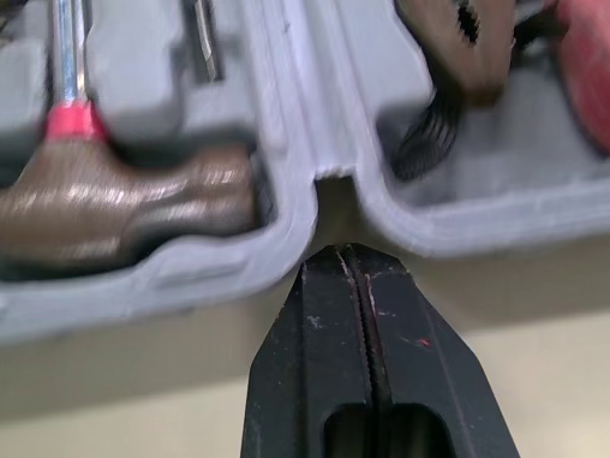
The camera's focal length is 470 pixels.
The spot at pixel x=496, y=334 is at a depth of 9.3 cm.
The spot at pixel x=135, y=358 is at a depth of 9.5 cm.
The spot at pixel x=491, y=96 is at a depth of 9.7 cm.
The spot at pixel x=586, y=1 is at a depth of 9.6 cm.
